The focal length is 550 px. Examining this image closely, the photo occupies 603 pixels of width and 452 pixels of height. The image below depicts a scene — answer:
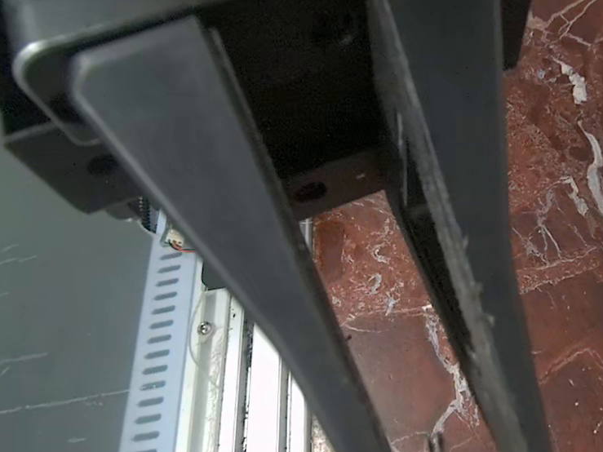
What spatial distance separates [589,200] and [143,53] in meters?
0.38

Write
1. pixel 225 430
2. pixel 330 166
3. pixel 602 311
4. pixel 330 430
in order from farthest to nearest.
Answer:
pixel 225 430
pixel 602 311
pixel 330 166
pixel 330 430

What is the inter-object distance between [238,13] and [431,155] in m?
0.04

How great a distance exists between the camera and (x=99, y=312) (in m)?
0.48

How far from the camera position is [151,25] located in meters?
0.09

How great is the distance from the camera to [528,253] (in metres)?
0.38

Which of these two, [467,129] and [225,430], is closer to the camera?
[467,129]

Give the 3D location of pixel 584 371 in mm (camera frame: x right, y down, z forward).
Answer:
(184, 91, 326)

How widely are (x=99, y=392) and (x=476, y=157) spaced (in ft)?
1.37

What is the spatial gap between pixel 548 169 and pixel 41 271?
417 millimetres

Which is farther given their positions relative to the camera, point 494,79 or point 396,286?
point 396,286

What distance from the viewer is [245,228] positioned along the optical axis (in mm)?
84

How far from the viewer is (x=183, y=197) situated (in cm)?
8.5

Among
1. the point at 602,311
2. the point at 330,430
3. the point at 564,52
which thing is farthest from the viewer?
the point at 564,52

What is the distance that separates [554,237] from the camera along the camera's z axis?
14.89 inches

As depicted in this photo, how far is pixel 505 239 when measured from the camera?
81 mm

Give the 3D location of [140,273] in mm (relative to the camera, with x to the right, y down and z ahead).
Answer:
(-117, 36, 490)

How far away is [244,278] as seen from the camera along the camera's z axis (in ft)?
0.27

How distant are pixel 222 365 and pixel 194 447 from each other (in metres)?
0.05

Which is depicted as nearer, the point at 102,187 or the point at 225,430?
the point at 102,187

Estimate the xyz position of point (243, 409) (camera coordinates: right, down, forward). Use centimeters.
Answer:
(-3.5, 12.1, 41.1)

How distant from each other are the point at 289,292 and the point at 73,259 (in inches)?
18.53

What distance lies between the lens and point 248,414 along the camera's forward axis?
401mm
